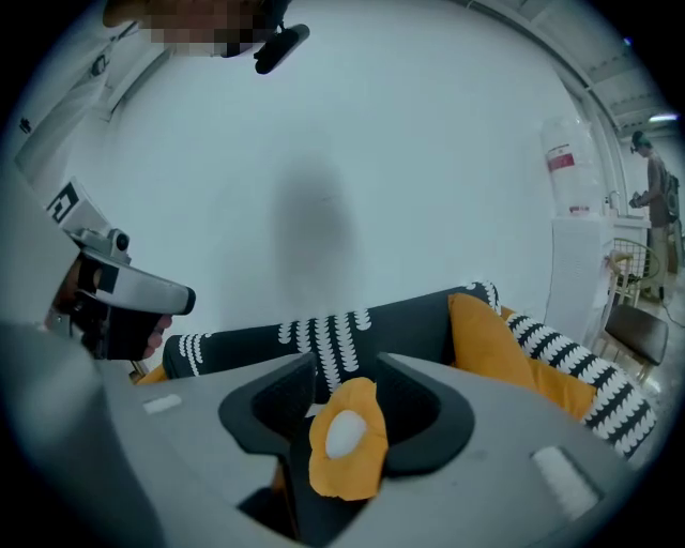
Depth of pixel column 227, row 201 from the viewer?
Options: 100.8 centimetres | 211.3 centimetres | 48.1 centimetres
48.1 centimetres

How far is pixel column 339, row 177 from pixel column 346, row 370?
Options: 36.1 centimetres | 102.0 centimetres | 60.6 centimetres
60.6 centimetres

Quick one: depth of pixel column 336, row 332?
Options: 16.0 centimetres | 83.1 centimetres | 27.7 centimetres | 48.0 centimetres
48.0 centimetres

